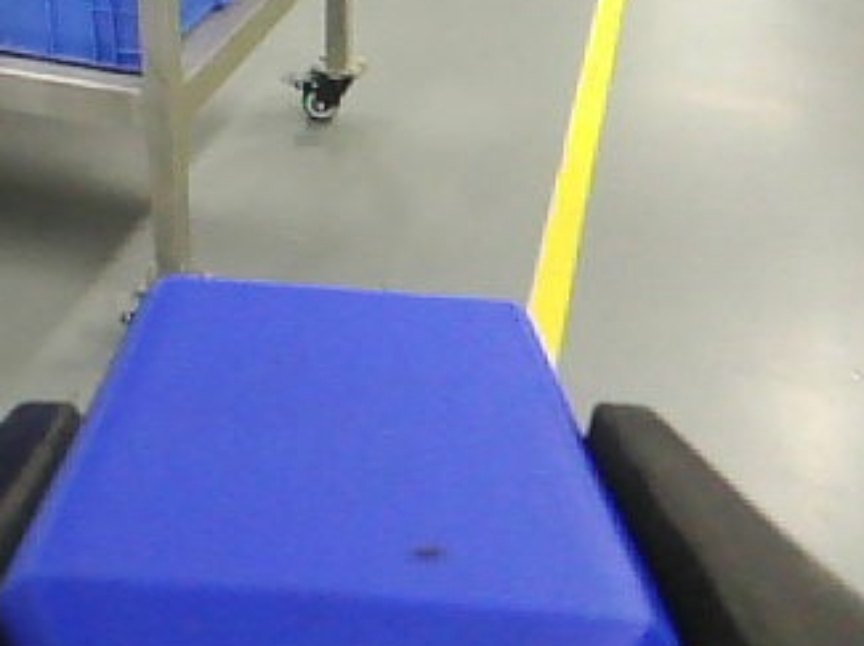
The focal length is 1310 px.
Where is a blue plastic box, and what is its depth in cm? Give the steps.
Position in the image: (330, 602)
Edges: (11, 566), (642, 566)
Size in pixels = 642 − 11 = 631 px
Actual size ≈ 4.3 cm
Distance from the camera = focal length × actual size ÷ size in pixels = 1310 × 4.3 ÷ 631 = 8.9 cm
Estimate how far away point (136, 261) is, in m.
1.984
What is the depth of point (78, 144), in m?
2.291
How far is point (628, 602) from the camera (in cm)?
8.8
